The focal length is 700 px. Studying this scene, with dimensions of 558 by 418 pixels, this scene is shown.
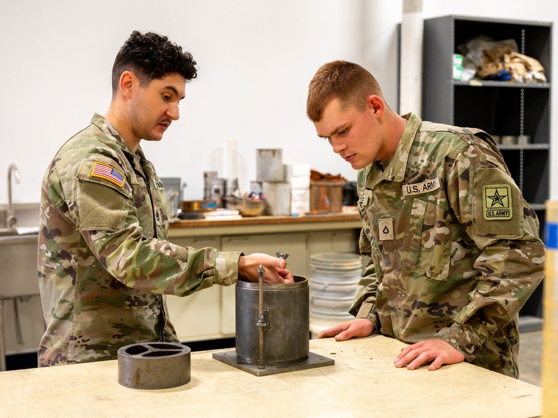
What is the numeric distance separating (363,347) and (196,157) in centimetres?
325

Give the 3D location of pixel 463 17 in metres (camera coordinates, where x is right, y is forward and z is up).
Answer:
(1.44, 5.42, 1.49)

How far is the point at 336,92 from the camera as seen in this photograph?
2.17m

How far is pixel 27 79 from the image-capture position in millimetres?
4701

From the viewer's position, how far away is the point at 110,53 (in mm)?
4944

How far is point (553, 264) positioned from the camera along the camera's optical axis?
3.40 feet

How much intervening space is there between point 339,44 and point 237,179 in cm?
145

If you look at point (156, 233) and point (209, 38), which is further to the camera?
point (209, 38)

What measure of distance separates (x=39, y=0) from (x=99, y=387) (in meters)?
3.67

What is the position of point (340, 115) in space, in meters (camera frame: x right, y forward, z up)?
(0.19, 2.16, 0.29)

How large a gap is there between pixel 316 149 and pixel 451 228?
3520 mm

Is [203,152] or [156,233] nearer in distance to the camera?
[156,233]

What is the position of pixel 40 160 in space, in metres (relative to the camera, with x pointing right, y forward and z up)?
(-1.62, 4.74, 0.33)

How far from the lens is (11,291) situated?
406 cm

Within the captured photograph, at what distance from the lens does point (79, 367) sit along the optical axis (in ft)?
6.36

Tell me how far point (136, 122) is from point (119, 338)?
0.69 metres

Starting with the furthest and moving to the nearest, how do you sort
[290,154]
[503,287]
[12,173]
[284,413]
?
[290,154], [12,173], [503,287], [284,413]

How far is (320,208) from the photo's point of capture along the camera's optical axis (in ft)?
16.6

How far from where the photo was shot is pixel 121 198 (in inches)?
77.5

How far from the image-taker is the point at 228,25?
5.27 meters

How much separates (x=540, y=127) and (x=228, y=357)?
185 inches

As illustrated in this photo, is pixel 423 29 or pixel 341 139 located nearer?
pixel 341 139

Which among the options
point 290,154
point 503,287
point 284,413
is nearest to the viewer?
point 284,413
